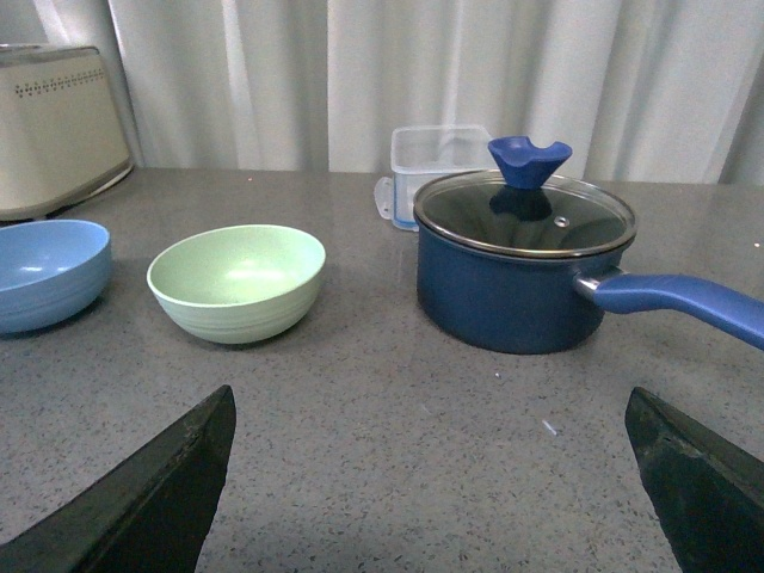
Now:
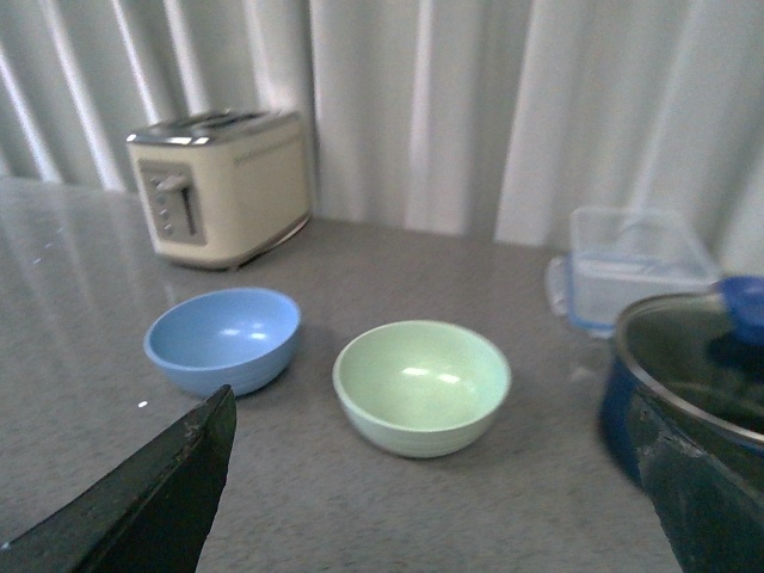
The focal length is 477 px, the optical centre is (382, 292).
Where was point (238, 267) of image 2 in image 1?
[45, 218]
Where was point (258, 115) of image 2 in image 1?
[45, 46]
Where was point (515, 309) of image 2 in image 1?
[346, 222]
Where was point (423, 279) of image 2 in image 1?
[256, 209]
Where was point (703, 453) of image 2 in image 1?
on the gripper
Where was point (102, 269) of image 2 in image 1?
out of view
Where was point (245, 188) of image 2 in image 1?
[38, 125]
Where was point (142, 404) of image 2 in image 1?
out of view
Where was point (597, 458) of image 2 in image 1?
[416, 320]
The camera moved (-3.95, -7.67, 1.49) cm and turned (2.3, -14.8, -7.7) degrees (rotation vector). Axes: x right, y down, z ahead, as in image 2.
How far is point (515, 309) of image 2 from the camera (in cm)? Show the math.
Same point in image 1: (346, 222)
Lens distortion: small
Corrected for the turn = (346, 222) rotated by (-2.3, 14.8, 7.7) degrees = (478, 245)
Shift in y = 245 - 309 = -64 px
Pixels from centre = 245 - 292 = -47 px
Depth = (focal length * move down - pixels from centre * move ahead) / shift = (477 * (-7.67) - (-47) * 1.49) / (-64) = (-3658.59 - (-70.03)) / (-64) = -3588.56 / (-64) = 56.1 cm
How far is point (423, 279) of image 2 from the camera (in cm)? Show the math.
Same point in image 1: (256, 209)
Lens distortion: small
Corrected for the turn = (256, 209) rotated by (-2.3, 14.8, 7.7) degrees = (392, 223)
Shift in y = 223 - 279 = -56 px
Pixels from centre = 223 - 292 = -69 px
Depth = (focal length * move down - pixels from centre * move ahead) / shift = (477 * (-7.67) - (-69) * 1.49) / (-56) = (-3658.59 - (-102.81)) / (-56) = -3555.78 / (-56) = 63.5 cm
